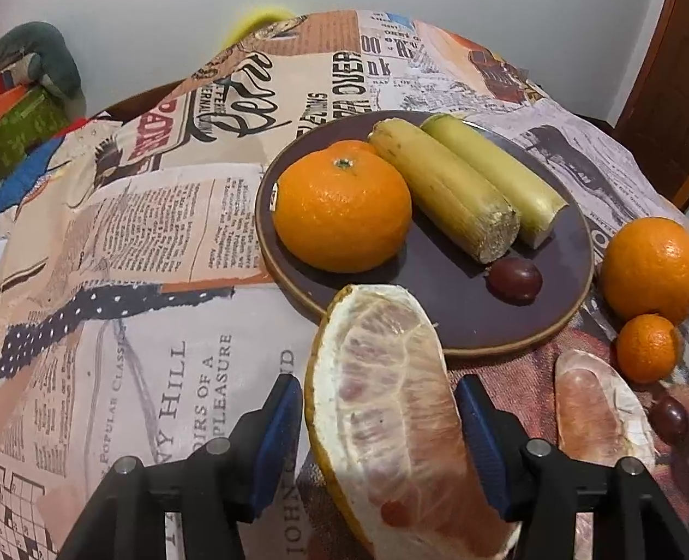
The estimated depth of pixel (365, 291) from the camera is 11.6cm.
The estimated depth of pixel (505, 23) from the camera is 112.0cm.
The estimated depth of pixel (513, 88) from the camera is 36.0cm.
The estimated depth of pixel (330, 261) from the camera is 13.9cm.
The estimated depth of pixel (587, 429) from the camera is 9.6cm.
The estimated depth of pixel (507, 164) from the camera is 16.7cm.
